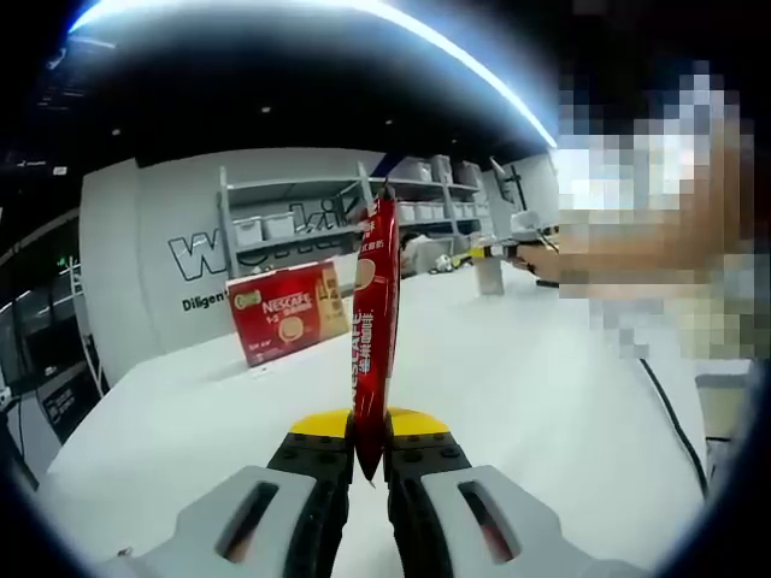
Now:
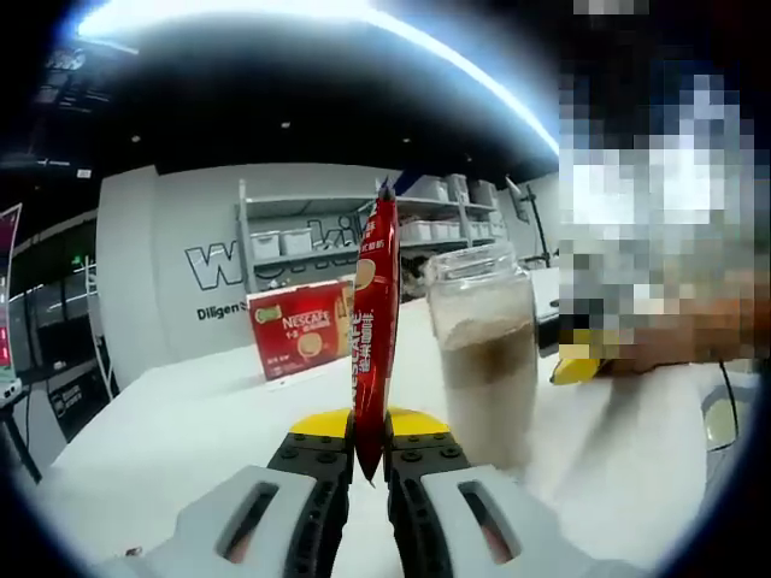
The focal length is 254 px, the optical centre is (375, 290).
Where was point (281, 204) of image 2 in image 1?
[262, 189]
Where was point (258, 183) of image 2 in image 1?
[239, 169]
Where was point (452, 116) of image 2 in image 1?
[436, 97]
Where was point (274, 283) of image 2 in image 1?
[257, 269]
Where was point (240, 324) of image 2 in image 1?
[223, 312]
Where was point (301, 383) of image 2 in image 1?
[284, 369]
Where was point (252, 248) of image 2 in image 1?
[234, 235]
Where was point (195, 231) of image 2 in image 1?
[179, 222]
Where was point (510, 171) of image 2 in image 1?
[494, 152]
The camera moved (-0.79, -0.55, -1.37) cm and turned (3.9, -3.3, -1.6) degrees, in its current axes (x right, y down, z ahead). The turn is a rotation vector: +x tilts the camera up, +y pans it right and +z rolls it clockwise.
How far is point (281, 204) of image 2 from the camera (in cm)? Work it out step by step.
Match in image 1: (262, 189)
Lens distortion: too large to triangulate
Depth: about 220.4 cm
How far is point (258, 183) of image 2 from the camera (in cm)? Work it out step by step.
Match in image 1: (239, 169)
Lens distortion: too large to triangulate
Depth: about 251.7 cm
